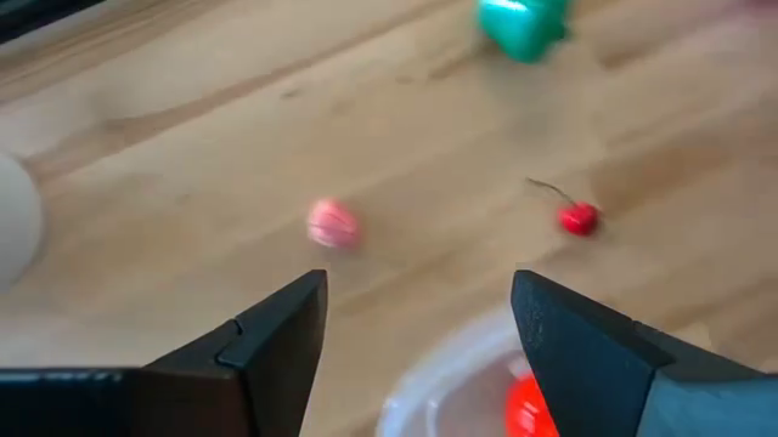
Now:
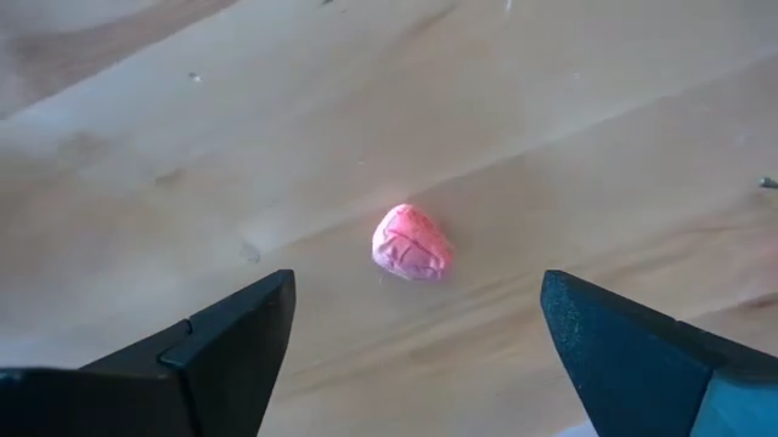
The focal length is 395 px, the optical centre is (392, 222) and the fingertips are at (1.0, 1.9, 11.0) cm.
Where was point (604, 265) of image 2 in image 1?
[456, 234]
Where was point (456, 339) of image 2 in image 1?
[372, 291]
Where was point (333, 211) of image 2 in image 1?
[287, 213]
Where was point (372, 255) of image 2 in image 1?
[310, 235]
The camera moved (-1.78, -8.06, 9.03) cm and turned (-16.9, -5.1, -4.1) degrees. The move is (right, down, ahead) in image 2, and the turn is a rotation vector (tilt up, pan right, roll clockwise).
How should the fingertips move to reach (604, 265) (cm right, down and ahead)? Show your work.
In image 1: (456, 234)
Lens distortion: small
With the camera's turn undone = (456, 234) rotated by (16.9, 5.1, 4.1) degrees = (499, 120)
Shift in y = 120 - 265 = -145 px
Pixels from centre = 120 - 222 = -102 px
Depth = (focal length * move down - pixels from centre * move ahead) / shift = (395 * (-8.06) - (-102) * 9.03) / (-145) = (-3183.7 - (-921.06)) / (-145) = -2262.64 / (-145) = 15.6 cm
Right of the camera = (x - centre x) * depth / focal length = (604 - 392) * 15.6 / 395 = 8.4 cm
Down from the camera = (y - centre y) * depth / focal length = (265 - 222) * 15.6 / 395 = 1.7 cm
From the fingertips = (right, down, depth) - fingertips = (8.4, 1.7, 15.6) - (1.0, 1.9, 11.0) = (7.4, -0.2, 4.6) cm
Between the fingers? no
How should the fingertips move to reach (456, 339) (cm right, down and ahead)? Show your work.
In image 1: (372, 291)
Lens distortion: small
With the camera's turn undone = (372, 291) rotated by (16.9, 5.1, 4.1) degrees = (407, 173)
Shift in y = 173 - 339 = -166 px
Pixels from centre = 173 - 222 = -49 px
Depth = (focal length * move down - pixels from centre * move ahead) / shift = (395 * (-8.06) - (-49) * 9.03) / (-166) = (-3183.7 - (-442.47)) / (-166) = -2741.23 / (-166) = 16.5 cm
Right of the camera = (x - centre x) * depth / focal length = (456 - 392) * 16.5 / 395 = 2.7 cm
Down from the camera = (y - centre y) * depth / focal length = (339 - 222) * 16.5 / 395 = 4.9 cm
From the fingertips = (right, down, depth) - fingertips = (2.7, 4.9, 16.5) - (1.0, 1.9, 11.0) = (1.7, 3.0, 5.5) cm
Between the fingers? no
